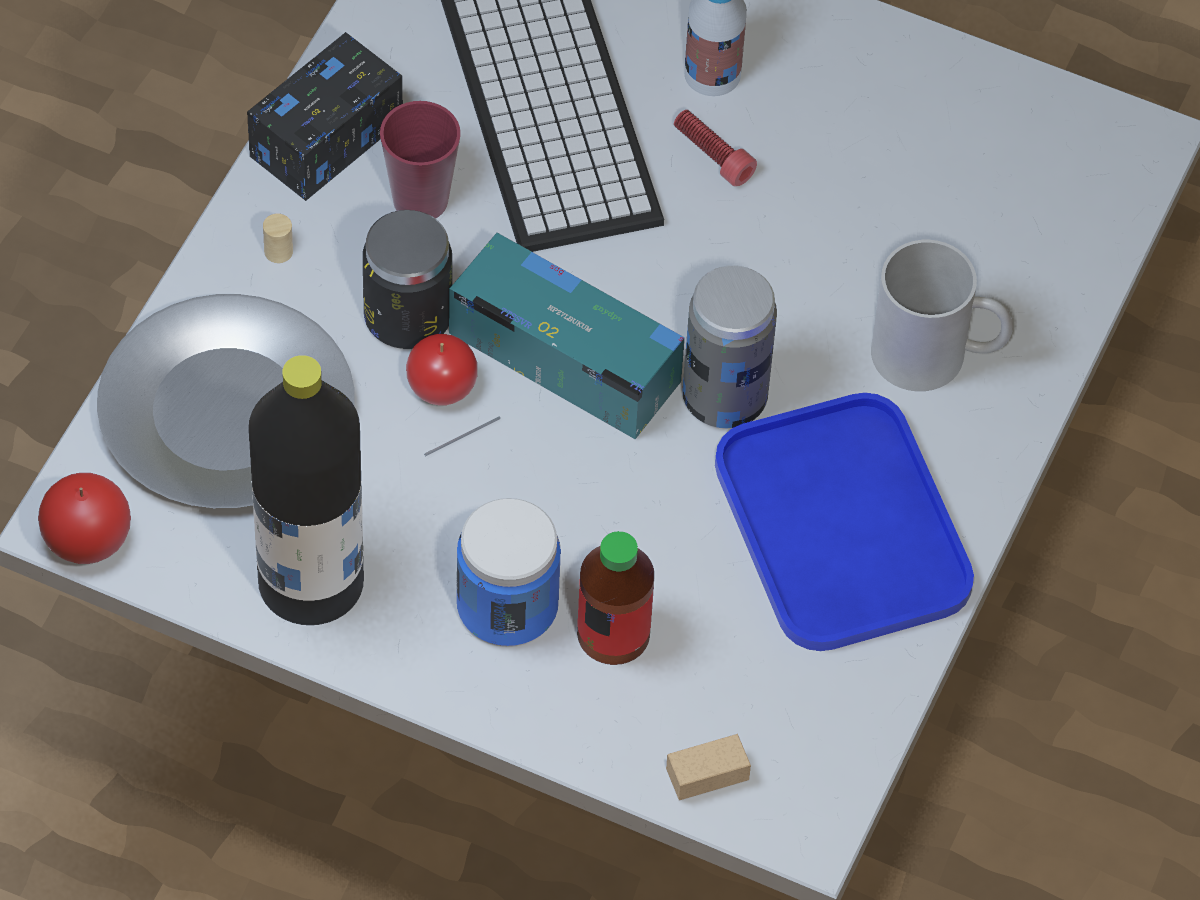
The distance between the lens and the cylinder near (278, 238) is 3.96 m.
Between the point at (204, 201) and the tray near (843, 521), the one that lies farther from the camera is the point at (204, 201).
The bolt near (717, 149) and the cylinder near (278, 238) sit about 0.40 m from each other.
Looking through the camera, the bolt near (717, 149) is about 4.04 m away.
